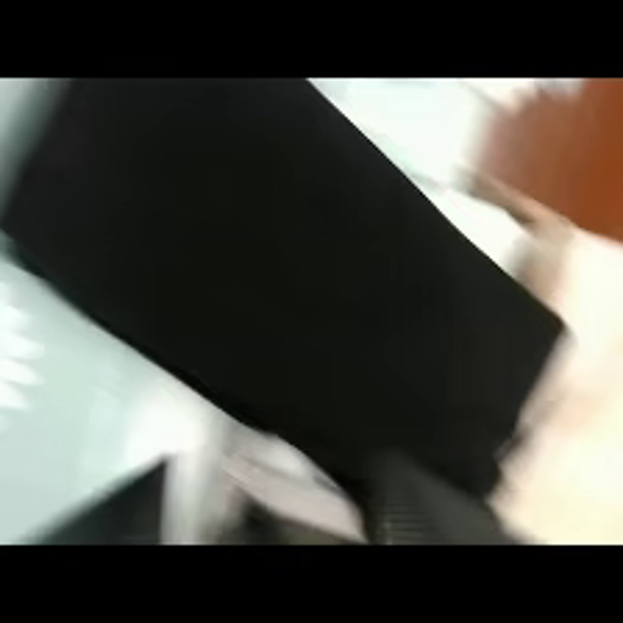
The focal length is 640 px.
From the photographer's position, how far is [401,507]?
6.17 inches

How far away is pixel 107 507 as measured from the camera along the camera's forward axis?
15.1 centimetres

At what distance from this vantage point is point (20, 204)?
413 mm

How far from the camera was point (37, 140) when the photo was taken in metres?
0.406

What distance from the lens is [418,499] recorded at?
15.7cm

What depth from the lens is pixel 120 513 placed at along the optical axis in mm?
148

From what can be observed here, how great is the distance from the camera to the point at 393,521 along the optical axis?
0.540 ft

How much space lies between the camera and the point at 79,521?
0.468 ft

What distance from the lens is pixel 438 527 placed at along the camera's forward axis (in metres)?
0.140
